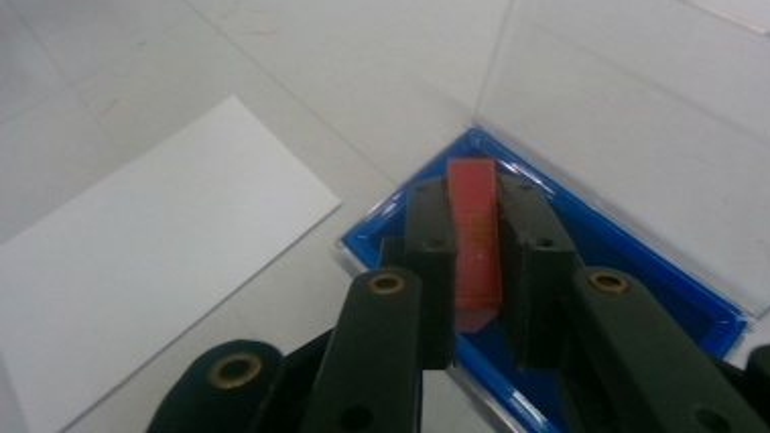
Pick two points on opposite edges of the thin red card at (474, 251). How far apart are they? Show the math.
Actual size: about 4.0 cm
Edge pixels: (471, 157), (478, 327)
Size in pixels = sqrt((478 - 471)^2 + (327 - 157)^2) = 170 px
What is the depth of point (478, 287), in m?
0.088
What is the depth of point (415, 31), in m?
0.276
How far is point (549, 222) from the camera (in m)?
0.084
